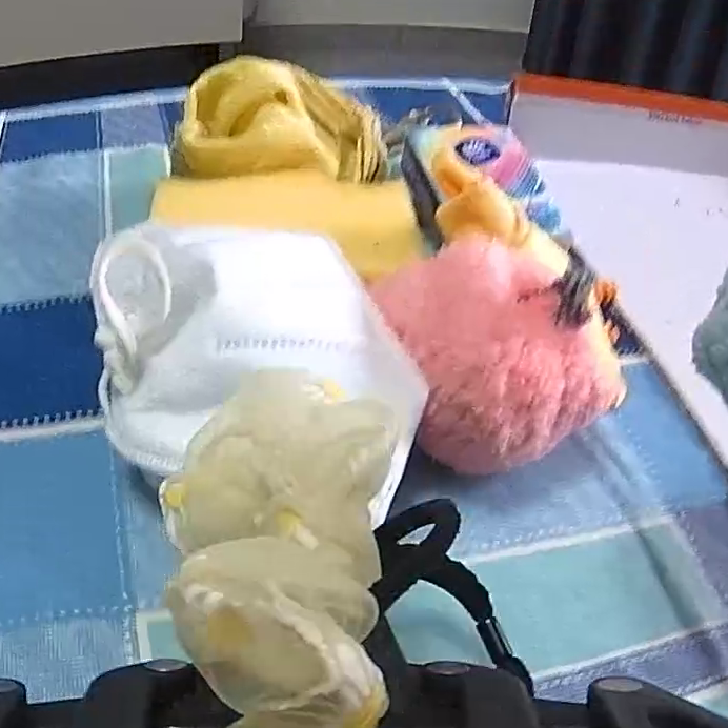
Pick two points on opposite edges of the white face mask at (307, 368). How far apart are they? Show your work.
Physical size ≈ 9.4 cm
Opposite edges: (97, 331), (426, 389)
Size in the image = √((426 - 97)² + (389 - 331)²) = 334 px
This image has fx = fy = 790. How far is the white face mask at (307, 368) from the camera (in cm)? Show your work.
Distance from the camera = focal length · physical size / size in the image = 790 · 9.4 / 334 = 22.2 cm
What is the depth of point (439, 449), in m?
0.22
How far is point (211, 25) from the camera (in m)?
1.10
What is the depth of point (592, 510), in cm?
23.0
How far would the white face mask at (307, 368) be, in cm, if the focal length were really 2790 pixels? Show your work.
Distance from the camera = focal length · physical size / size in the image = 2790 · 9.4 / 334 = 78.5 cm
